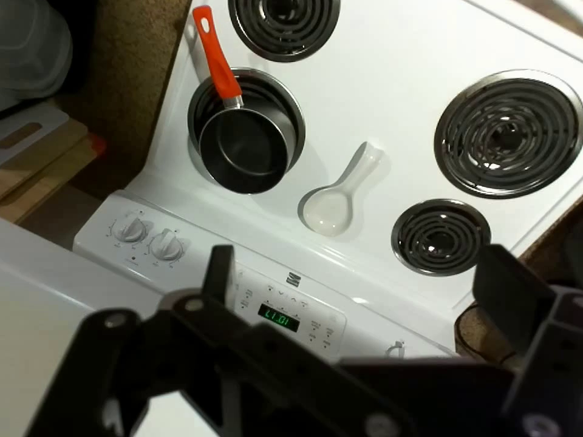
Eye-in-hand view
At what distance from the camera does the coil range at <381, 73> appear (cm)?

76.6 cm

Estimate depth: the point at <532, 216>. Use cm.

85.2 cm

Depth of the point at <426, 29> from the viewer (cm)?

71.7 cm

